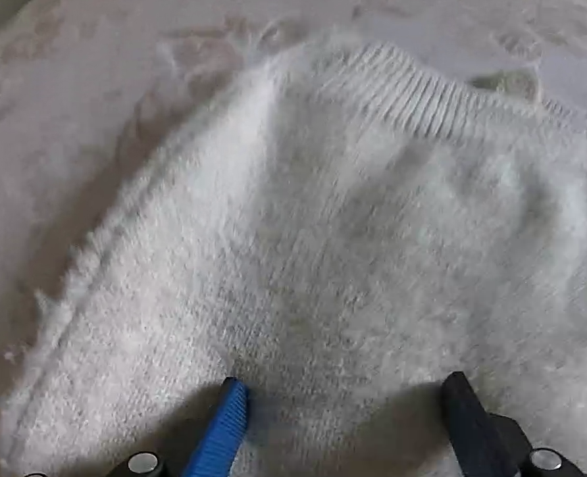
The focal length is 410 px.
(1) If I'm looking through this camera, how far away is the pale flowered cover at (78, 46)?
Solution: 30.0 cm
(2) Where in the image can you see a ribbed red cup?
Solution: ribbed red cup not found
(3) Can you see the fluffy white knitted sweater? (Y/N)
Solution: Y
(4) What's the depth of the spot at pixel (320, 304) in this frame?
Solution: 13.2 cm
